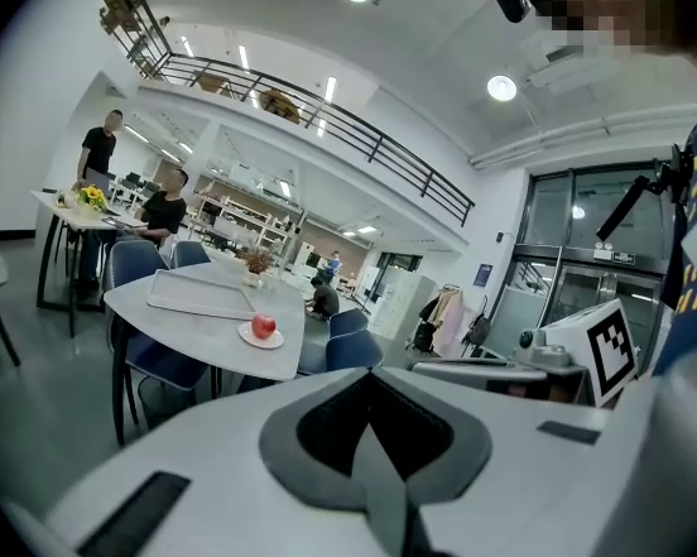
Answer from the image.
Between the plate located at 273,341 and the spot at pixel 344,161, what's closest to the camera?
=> the plate located at 273,341
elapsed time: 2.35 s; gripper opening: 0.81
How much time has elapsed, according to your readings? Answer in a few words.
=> 2.35 s
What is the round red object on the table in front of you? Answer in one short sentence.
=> It is a red apple.
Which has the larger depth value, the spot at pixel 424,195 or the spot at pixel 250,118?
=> Looks like the spot at pixel 424,195.
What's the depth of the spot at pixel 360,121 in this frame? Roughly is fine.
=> The spot at pixel 360,121 sits about 2.9 m away.
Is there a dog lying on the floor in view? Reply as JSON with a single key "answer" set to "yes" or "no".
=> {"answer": "no"}
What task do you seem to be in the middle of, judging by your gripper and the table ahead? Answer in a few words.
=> Possibly approaching the table to pick something up
